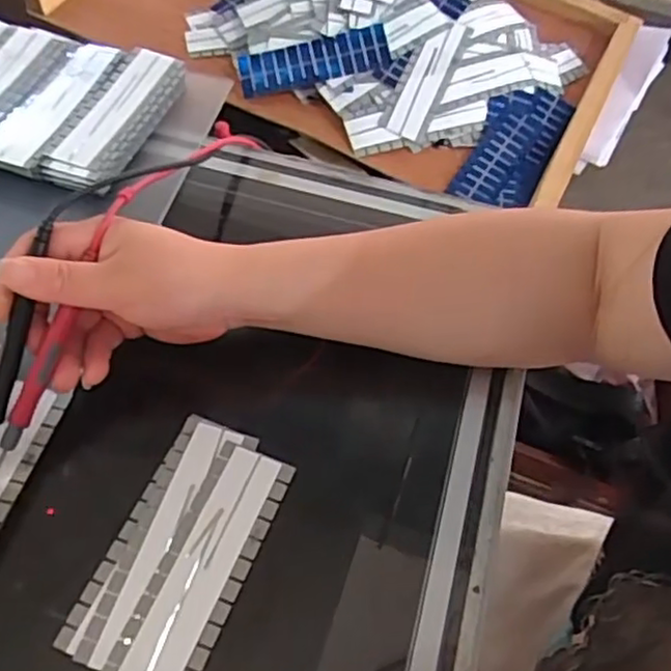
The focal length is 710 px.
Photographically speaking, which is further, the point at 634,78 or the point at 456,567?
the point at 634,78

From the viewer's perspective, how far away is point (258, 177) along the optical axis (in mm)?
488

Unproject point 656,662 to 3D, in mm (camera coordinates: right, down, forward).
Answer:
(129, 131, 279)

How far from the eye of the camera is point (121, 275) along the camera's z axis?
1.089 ft

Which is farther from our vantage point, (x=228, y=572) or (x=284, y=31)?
(x=284, y=31)

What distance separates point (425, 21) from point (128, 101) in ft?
0.908

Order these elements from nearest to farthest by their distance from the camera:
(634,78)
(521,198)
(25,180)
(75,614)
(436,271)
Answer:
(75,614) < (436,271) < (25,180) < (521,198) < (634,78)

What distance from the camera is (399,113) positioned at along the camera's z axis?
590mm

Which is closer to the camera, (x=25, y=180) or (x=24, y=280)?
(x=24, y=280)

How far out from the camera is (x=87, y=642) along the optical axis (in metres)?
0.310

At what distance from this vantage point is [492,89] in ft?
2.023

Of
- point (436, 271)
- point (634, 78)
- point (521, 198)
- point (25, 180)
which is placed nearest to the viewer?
point (436, 271)

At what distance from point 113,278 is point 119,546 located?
0.126 meters

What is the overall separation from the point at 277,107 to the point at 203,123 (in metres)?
0.109

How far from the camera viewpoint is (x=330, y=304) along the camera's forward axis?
1.191ft

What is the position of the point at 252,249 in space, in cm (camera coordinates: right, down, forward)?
(-4.3, -4.5, 37.1)

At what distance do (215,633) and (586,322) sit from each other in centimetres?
23.9

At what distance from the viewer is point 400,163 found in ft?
1.924

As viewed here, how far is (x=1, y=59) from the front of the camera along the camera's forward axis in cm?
51.3

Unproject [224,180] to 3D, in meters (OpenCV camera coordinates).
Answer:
(-0.076, -0.106, 0.491)

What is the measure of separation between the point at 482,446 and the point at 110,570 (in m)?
0.197

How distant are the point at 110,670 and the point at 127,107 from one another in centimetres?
35.4

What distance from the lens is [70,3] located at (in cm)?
64.4
